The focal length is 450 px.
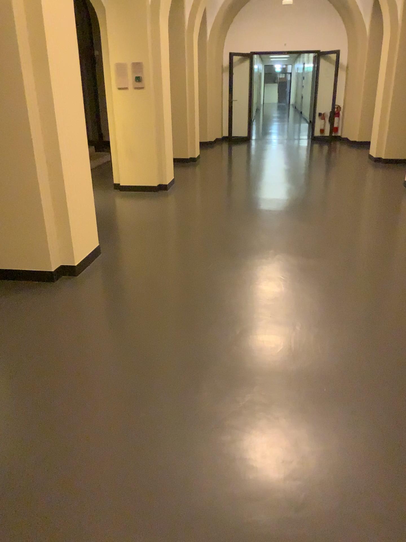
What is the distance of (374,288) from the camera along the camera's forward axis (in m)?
3.32

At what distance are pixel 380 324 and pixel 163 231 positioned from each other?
2.49 m

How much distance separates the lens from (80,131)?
3574 mm

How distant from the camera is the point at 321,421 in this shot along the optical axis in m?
2.01

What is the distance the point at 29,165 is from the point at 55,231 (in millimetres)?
527

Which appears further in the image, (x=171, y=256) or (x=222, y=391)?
(x=171, y=256)

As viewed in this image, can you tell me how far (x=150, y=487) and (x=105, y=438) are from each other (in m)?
0.33

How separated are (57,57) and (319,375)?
2.75m

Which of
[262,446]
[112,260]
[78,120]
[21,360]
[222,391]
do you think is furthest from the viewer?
[112,260]

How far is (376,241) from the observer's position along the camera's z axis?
168 inches

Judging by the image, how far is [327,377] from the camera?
232 centimetres

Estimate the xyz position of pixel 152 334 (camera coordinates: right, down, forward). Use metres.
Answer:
(-0.30, 0.42, 2.73)

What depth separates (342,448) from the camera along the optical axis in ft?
6.10

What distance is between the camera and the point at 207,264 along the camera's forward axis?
12.4 ft

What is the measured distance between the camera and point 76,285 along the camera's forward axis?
11.1 ft

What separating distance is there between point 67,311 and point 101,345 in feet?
1.72

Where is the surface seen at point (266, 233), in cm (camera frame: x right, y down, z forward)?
(65, -33, 455)

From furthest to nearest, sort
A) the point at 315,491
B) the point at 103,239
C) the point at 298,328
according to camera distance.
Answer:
the point at 103,239
the point at 298,328
the point at 315,491

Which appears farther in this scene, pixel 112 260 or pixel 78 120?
pixel 112 260

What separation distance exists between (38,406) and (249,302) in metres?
1.54

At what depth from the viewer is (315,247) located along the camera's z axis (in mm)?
4152

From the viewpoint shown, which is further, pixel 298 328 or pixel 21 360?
pixel 298 328

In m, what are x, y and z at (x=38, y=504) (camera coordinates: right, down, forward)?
(-0.60, 0.87, 1.63)
